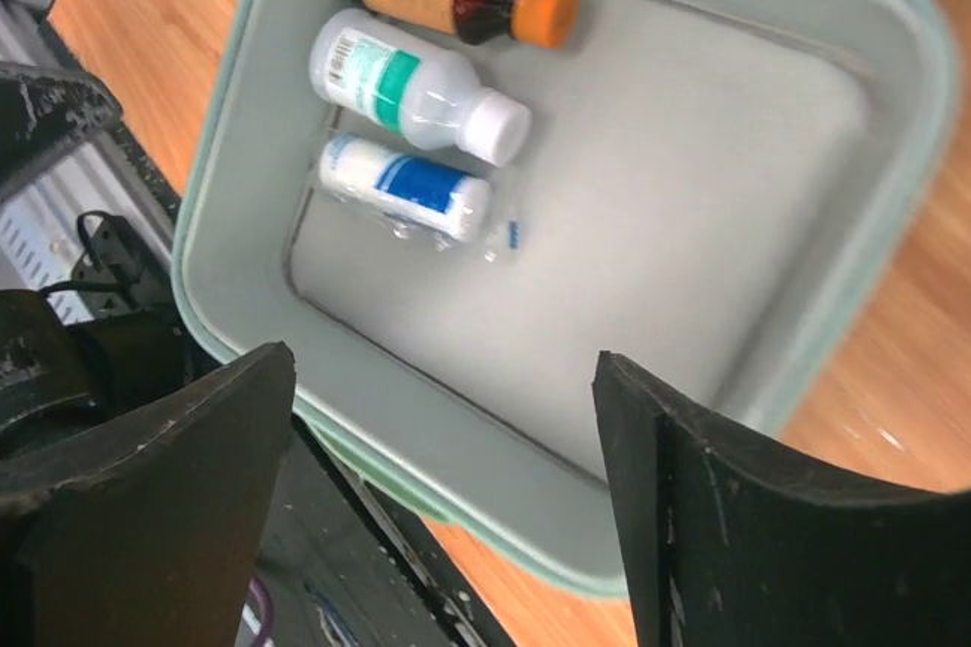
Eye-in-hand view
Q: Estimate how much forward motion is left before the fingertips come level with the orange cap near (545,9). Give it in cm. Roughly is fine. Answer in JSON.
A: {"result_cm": 16}
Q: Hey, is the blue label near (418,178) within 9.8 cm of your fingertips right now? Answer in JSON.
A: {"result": false}
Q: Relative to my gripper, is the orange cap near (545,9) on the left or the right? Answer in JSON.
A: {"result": "right"}
